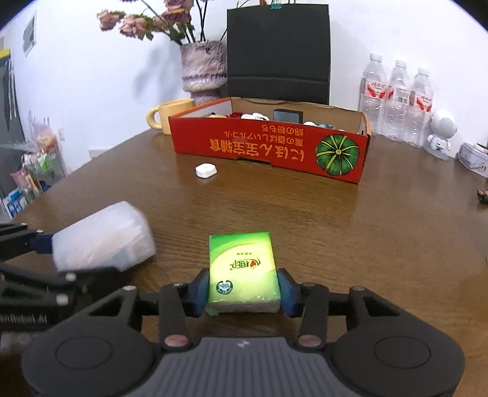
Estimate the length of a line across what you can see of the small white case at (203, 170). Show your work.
Actual size ≈ 3.0 cm
Endpoints: (196, 174), (215, 166)
Size in the image = √((215 − 196)² + (174 − 166)²) = 21 px
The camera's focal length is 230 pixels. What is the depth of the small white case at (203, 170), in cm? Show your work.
Depth = focal length × actual size / size in the image = 230 × 3.0 / 21 = 32.9 cm
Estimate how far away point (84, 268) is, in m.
0.13
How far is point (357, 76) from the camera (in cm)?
45.9
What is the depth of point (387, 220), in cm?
22.4
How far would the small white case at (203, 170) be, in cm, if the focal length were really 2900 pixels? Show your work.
Depth = focal length × actual size / size in the image = 2900 × 3.0 / 21 = 414.3 cm
